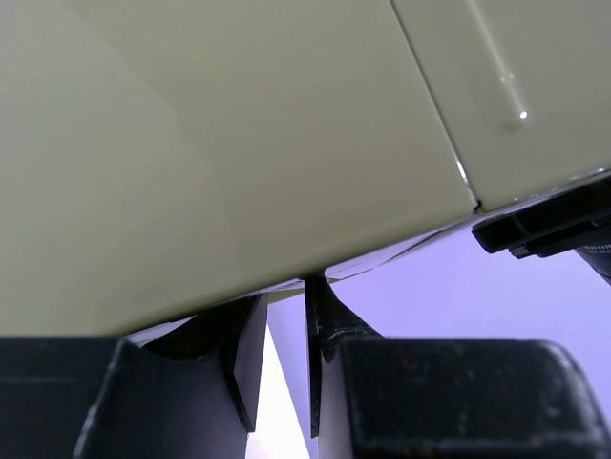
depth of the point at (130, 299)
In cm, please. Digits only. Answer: 6.1
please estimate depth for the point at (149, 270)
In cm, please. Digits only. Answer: 6.0
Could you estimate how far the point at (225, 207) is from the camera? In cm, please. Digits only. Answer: 5.9
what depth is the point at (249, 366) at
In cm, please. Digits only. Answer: 8.9
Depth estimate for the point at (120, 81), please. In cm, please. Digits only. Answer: 6.3
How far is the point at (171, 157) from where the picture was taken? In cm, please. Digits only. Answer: 6.1
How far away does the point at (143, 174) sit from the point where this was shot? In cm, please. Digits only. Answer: 6.1
